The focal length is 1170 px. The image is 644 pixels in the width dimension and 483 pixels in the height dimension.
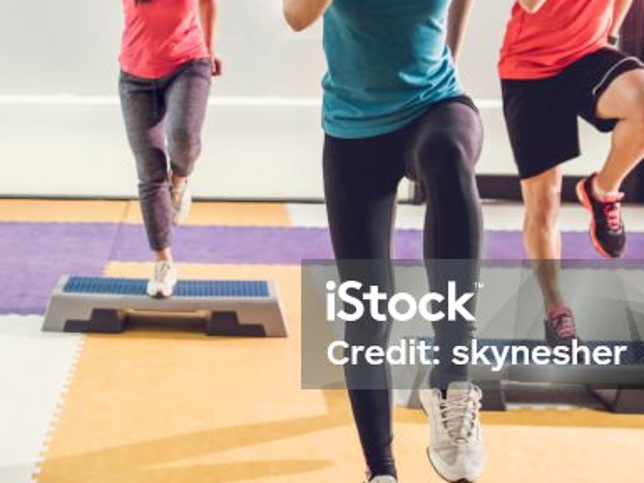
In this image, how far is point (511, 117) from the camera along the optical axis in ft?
13.5

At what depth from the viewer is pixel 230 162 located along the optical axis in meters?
7.75

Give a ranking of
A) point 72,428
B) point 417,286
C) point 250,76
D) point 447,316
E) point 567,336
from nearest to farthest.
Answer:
1. point 447,316
2. point 72,428
3. point 567,336
4. point 417,286
5. point 250,76

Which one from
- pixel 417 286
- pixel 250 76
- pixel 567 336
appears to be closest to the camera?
pixel 567 336

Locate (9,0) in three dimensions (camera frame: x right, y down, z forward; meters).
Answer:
(-2.03, -1.57, 7.37)

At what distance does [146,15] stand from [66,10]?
312 cm

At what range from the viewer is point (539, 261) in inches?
166

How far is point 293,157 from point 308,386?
12.3ft

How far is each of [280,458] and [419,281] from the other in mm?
2271

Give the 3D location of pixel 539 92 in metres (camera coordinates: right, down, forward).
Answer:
(0.71, -0.50, 4.00)

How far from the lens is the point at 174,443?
3586mm

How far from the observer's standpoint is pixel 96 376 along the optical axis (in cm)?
415

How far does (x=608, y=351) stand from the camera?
4.35 m

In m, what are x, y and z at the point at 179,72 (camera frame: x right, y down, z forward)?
(-0.56, -0.67, 4.61)

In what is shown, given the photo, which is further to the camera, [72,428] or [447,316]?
[72,428]

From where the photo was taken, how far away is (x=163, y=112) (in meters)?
4.70

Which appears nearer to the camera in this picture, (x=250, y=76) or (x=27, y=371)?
(x=27, y=371)

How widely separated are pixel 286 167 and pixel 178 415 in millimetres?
4109

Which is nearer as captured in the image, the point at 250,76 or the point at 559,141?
the point at 559,141

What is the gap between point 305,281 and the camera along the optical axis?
5634 mm

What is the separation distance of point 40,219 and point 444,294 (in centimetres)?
496

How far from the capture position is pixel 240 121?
7.69m

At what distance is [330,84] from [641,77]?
5.01 feet
